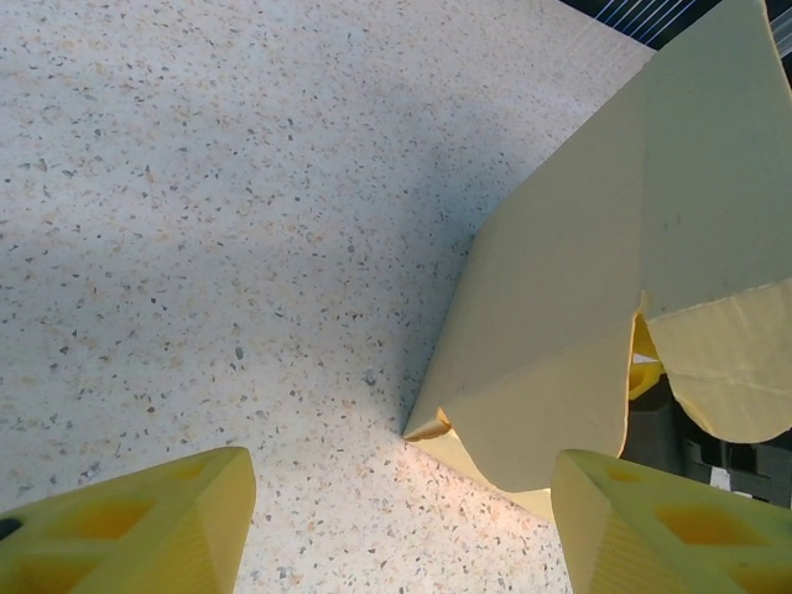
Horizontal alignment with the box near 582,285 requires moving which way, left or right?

Right.

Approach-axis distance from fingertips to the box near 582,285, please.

7.2 centimetres.

